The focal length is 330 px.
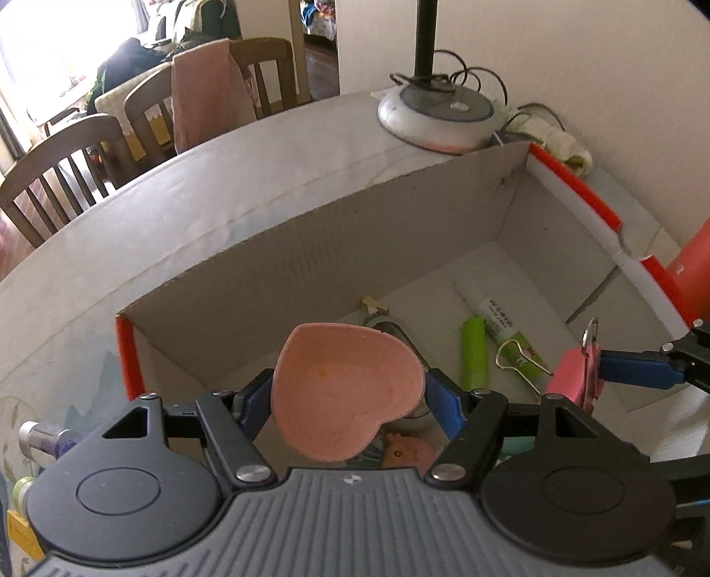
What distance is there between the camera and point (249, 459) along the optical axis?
64 mm

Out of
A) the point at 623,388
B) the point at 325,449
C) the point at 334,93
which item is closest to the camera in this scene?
the point at 325,449

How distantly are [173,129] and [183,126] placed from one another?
39 mm

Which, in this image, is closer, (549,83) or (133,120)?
(549,83)

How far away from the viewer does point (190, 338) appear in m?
0.17

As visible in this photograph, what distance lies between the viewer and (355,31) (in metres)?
0.68

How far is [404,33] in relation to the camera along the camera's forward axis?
565 mm

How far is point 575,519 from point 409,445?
0.14 meters

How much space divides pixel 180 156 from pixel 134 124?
42.4cm

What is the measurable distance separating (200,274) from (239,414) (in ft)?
0.24

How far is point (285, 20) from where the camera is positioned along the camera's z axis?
4.451 feet

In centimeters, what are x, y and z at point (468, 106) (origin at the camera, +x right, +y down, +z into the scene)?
(15.0, -23.9, 35.5)

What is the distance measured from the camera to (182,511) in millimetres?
45

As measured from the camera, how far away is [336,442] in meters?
0.12

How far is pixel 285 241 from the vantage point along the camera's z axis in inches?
6.26

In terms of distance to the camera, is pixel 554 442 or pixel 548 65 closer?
pixel 554 442

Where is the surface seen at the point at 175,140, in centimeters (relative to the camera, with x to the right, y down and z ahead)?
(-45.8, -40.0, 71.2)

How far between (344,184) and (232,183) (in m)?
0.12

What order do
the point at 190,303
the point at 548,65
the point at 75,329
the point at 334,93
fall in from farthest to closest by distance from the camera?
the point at 334,93
the point at 548,65
the point at 75,329
the point at 190,303

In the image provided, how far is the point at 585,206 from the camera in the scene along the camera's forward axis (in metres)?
0.17

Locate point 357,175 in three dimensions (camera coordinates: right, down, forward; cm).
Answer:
(0.7, -12.4, 33.1)

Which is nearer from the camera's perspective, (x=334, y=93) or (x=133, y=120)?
(x=133, y=120)

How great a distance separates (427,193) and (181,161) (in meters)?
0.34
